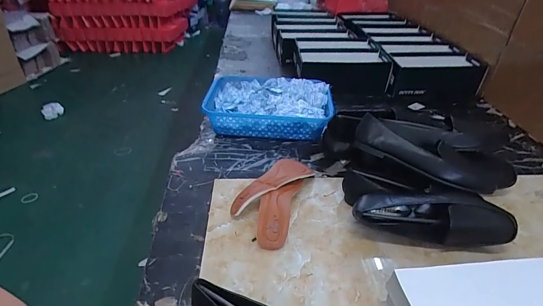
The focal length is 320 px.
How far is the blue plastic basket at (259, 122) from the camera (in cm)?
86.2
